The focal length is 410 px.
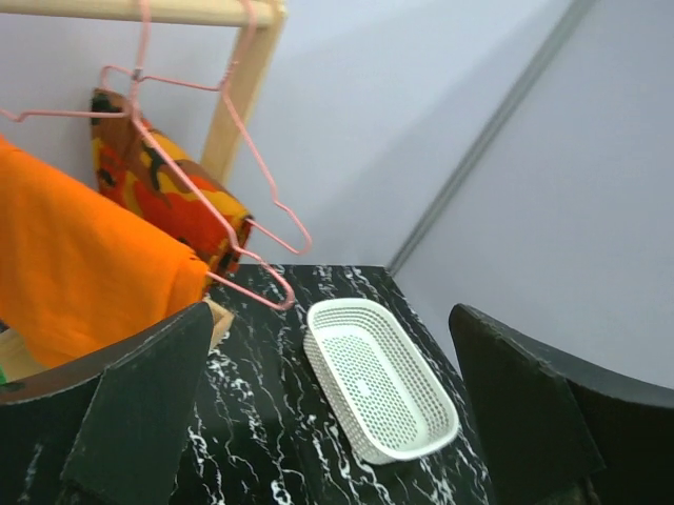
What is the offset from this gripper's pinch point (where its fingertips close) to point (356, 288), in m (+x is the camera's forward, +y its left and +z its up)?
(0.976, -0.051, -0.070)

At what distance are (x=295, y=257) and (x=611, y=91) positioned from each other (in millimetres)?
785

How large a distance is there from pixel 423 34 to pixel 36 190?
684mm

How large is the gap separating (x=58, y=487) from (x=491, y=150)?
1.10 m

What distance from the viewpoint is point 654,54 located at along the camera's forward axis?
76.7 cm

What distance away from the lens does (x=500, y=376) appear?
0.322ft

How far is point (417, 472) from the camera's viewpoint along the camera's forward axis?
2.558 ft

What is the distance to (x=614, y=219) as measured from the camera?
0.81 m

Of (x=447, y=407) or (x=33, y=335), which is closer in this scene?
(x=33, y=335)

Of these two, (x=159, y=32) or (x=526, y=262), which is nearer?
(x=159, y=32)

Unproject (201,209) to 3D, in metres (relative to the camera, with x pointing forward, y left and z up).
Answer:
(0.546, 0.182, 0.062)

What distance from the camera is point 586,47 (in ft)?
2.82

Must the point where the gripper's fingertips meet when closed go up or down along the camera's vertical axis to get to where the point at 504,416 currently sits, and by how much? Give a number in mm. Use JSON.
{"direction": "down", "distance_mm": 18}

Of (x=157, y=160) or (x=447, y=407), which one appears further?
(x=447, y=407)

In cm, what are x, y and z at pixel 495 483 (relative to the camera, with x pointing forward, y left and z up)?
(10.7, -4.1, -6.0)

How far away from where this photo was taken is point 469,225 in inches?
42.21

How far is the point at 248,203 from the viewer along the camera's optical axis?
0.87m

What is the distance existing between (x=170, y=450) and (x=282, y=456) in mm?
651

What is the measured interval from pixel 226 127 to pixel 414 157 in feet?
1.76

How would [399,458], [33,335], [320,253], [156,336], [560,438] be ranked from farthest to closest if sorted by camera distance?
[320,253]
[399,458]
[33,335]
[156,336]
[560,438]

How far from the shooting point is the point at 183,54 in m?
0.60

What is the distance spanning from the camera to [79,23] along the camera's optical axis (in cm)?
52.7

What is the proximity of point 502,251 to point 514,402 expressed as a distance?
977 millimetres

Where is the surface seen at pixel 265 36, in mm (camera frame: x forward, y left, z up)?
(490, 87, 265)

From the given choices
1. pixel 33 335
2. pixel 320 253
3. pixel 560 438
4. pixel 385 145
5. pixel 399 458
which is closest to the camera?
pixel 560 438

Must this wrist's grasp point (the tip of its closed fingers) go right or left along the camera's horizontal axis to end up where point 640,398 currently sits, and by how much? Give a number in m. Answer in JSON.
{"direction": "right", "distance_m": 0.047}

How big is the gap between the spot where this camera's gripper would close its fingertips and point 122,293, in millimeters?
312
